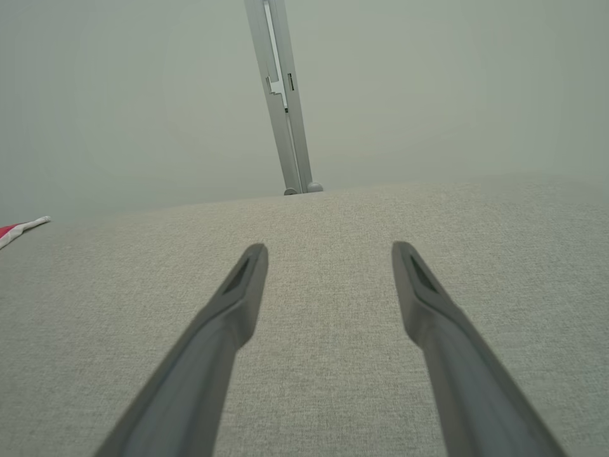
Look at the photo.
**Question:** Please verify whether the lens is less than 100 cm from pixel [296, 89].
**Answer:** Yes.

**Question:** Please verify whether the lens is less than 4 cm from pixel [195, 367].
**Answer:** No.

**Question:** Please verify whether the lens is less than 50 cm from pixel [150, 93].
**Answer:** No.

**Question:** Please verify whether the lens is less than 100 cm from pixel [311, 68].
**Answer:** Yes.

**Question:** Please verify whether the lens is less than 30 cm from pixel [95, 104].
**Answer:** No.

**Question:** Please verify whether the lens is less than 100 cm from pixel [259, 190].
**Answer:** Yes.

